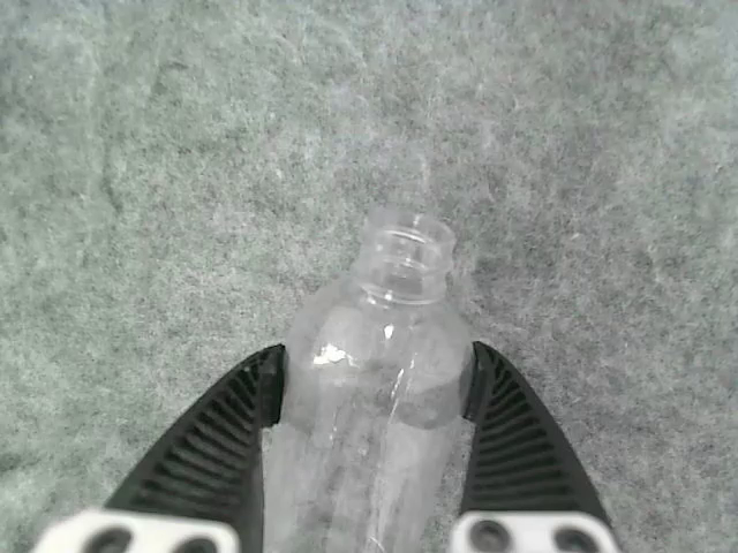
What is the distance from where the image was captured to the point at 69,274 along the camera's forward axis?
0.16 m

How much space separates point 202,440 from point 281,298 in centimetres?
7.1

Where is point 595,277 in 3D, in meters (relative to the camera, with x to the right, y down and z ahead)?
(0.072, 0.001, 0.163)

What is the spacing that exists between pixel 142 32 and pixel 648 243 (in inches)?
6.62

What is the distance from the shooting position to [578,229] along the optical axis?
0.16 metres

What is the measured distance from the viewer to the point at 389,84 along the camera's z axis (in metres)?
0.16

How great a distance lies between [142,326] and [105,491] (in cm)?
5.1

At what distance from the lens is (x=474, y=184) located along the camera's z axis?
16.1 cm

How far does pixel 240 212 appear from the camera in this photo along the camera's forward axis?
0.528 feet

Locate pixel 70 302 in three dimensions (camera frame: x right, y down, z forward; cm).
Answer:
(-9.0, 0.9, 16.1)

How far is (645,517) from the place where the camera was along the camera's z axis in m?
0.16

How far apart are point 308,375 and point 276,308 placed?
0.03 metres

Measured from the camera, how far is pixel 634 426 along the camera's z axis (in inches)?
6.46

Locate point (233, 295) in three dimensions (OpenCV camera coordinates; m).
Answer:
(-0.041, 0.007, 0.162)

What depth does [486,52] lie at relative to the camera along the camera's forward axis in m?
0.16

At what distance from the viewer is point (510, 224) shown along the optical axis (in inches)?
6.37

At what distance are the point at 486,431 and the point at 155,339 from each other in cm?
10.7

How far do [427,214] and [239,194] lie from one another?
0.06 meters
